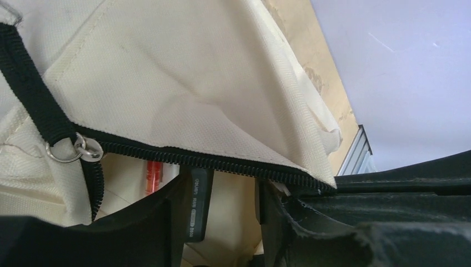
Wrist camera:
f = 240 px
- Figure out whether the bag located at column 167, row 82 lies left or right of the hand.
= left
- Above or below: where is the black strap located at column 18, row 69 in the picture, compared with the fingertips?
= above
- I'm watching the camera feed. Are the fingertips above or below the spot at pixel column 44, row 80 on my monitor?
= below
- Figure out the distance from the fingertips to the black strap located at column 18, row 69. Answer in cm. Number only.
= 10.8
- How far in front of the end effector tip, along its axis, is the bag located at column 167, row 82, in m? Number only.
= 0.022
